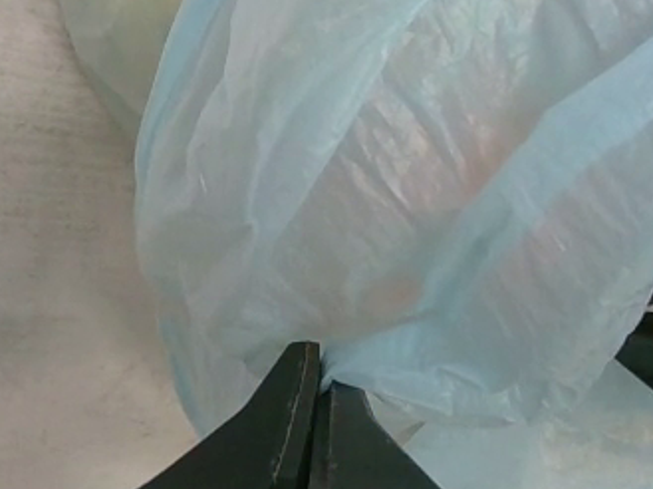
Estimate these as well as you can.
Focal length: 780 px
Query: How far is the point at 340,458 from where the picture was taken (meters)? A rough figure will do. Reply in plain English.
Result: The depth of the point at 340,458 is 0.09 m.
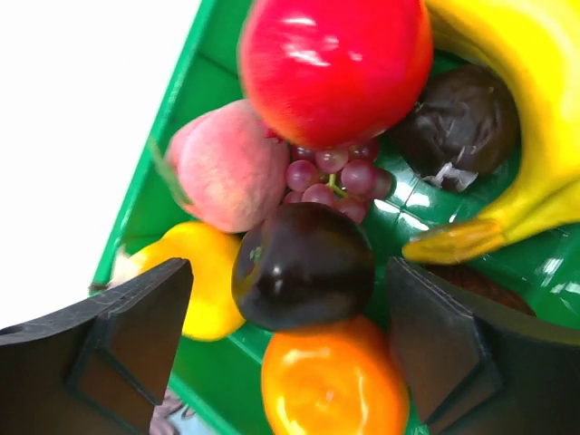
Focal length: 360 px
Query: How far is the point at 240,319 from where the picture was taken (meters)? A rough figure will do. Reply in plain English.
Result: The depth of the point at 240,319 is 0.22 m.
